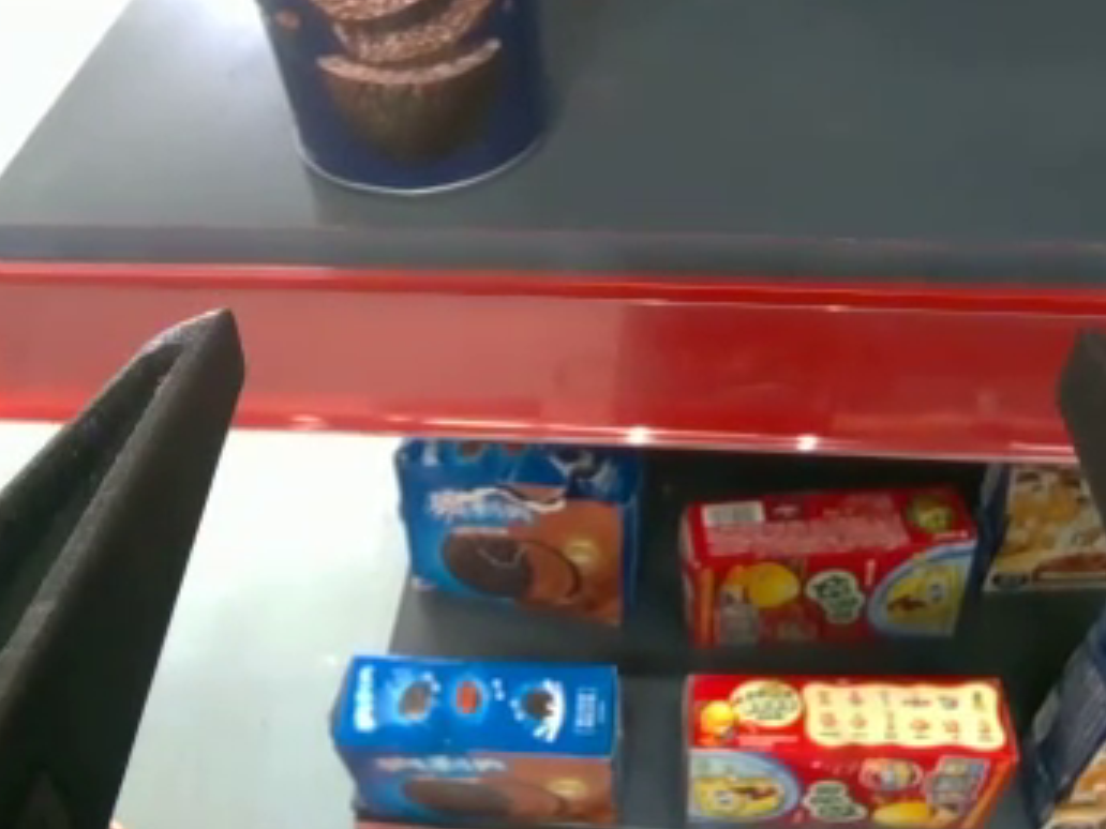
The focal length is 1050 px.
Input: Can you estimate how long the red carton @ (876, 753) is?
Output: about 15 cm
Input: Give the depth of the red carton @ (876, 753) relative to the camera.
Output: about 48 cm
